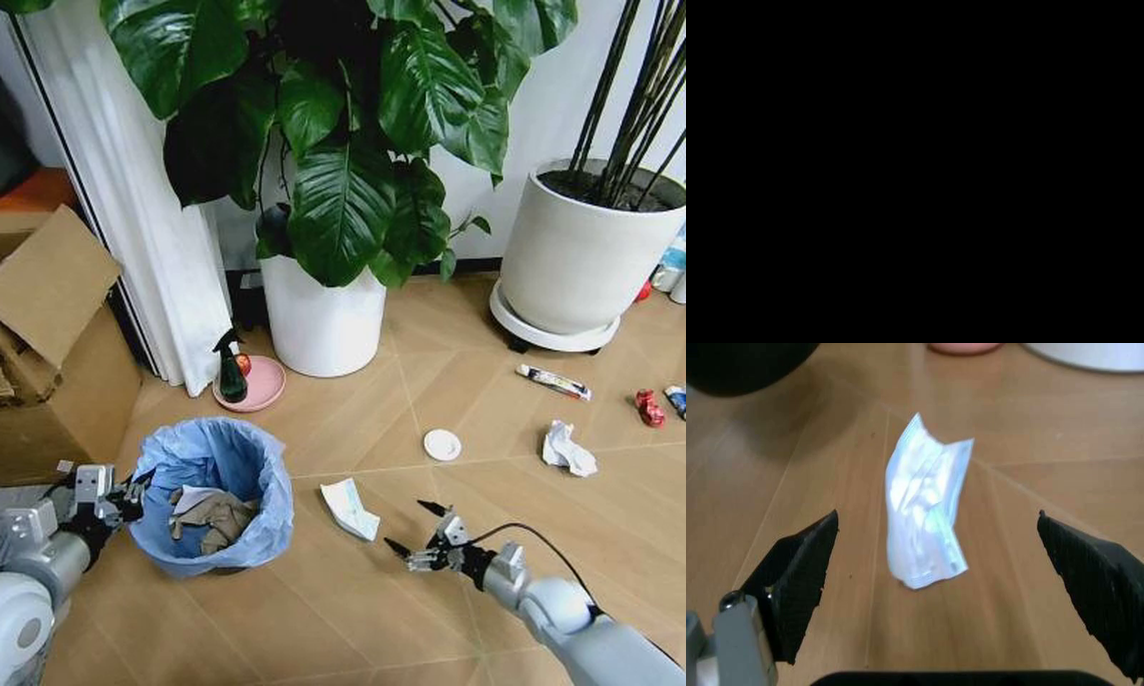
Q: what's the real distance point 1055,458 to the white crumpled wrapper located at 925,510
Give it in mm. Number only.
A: 213
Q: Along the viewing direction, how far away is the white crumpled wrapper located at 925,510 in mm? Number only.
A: 230
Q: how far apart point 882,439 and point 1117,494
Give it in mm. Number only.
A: 319
